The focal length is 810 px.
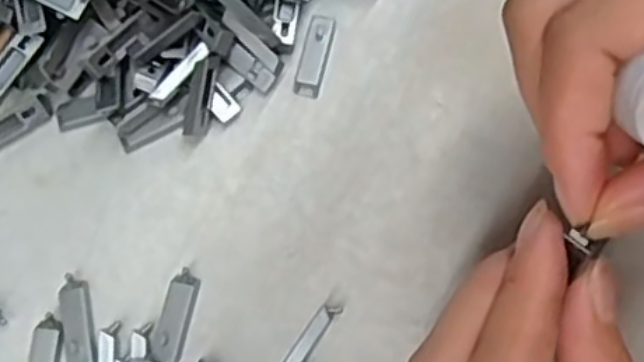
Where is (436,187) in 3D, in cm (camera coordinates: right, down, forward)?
(3.4, 0.2, 23.9)

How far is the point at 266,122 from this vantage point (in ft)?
0.815

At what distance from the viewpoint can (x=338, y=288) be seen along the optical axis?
0.233 metres

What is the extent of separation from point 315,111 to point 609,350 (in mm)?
112

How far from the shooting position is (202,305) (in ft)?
0.769

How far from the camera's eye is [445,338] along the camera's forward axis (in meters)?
0.184

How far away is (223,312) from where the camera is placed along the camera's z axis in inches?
9.20

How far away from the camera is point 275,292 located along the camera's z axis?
0.234m

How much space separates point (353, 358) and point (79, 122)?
109mm

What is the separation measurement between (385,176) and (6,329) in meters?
0.117

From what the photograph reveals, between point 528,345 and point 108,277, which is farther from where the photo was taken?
point 108,277

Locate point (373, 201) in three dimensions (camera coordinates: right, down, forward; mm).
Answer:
(15, 6, 238)

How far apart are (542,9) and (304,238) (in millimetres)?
99

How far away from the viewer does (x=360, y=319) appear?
231 millimetres

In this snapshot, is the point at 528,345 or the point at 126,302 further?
the point at 126,302

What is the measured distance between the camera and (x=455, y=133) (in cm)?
24.3

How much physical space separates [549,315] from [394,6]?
4.86 inches

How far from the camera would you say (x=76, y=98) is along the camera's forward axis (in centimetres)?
25.1

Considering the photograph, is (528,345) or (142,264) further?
(142,264)

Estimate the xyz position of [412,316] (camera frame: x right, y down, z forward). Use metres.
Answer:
(0.026, 0.038, 0.230)

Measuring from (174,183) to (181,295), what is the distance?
0.112 feet
